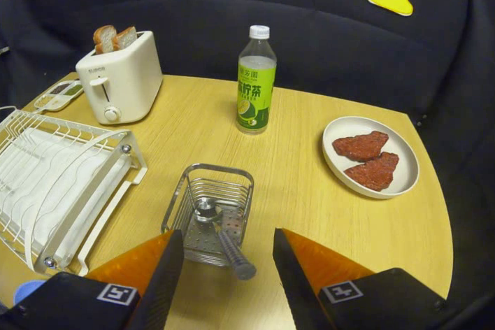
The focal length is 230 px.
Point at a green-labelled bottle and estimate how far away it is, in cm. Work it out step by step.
Position in the image: (256, 82)
Edge pixels: (238, 79), (274, 80)
Span in the image = sqrt((274 - 238)**2 + (80 - 79)**2) = 36 px
Actual span ~ 5.6 cm
Depth = focal length * actual span / span in the image = 230 * 5.6 / 36 = 35.8 cm
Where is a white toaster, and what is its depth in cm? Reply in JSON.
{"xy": [122, 79], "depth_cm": 35.4}
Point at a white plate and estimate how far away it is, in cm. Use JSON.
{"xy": [403, 153], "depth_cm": 34.1}
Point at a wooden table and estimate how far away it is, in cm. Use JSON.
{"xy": [296, 198], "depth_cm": 29.7}
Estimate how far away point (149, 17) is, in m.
0.529
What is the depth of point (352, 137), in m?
0.371
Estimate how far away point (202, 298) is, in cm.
19.2
